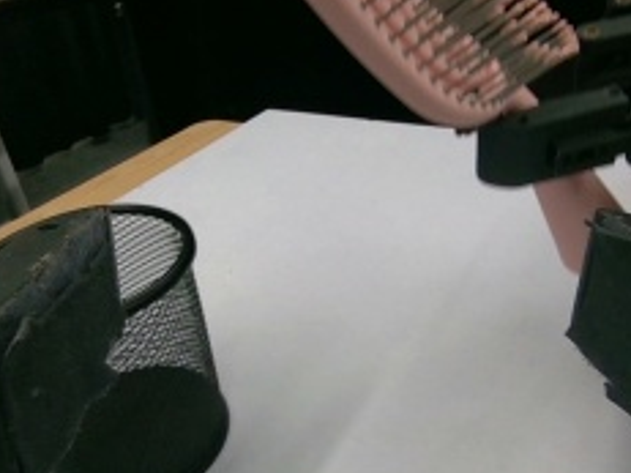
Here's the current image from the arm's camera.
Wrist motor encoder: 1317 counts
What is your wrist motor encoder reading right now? 1317 counts
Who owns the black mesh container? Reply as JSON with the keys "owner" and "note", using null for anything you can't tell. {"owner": null, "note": "I can't tell who owns it from a photo."}
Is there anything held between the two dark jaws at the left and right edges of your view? No, nothing appears to be held between those jaws.
is the spot at 135,318 closer than 500 mm to the camera
Answer yes or no. yes
In this picture, how far from the camera is the spot at 544,107? [millimetres] Just the number. 168
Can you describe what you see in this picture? A black mesh cup stands on a white-covered table at the left, while a black gripper at the upper right holds a pink hairbrush.
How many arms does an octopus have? An octopus has eight arms.
Which lies at a shorter distance from the camera: the cup seen at 148,389 or the brush seen at 441,20? brush
does the spot at 288,192 sit closer to the lens than the spot at 345,400 does
Answer yes or no. no
